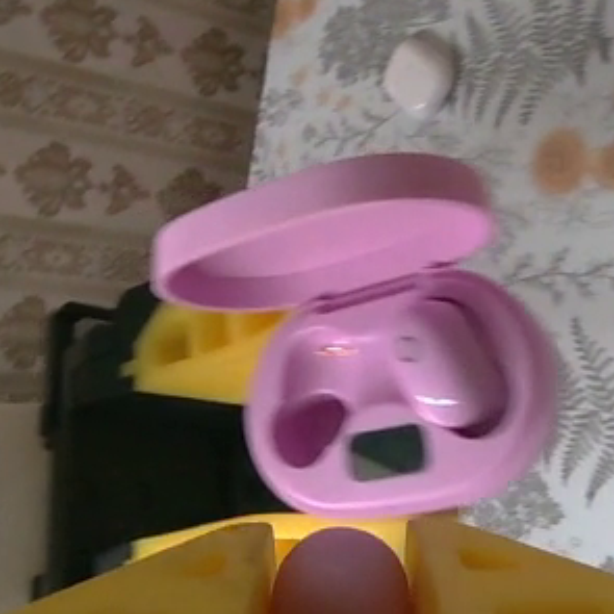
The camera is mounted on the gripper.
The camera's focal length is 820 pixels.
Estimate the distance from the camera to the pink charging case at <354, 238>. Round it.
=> 14cm
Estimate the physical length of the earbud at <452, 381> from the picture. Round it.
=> 2cm
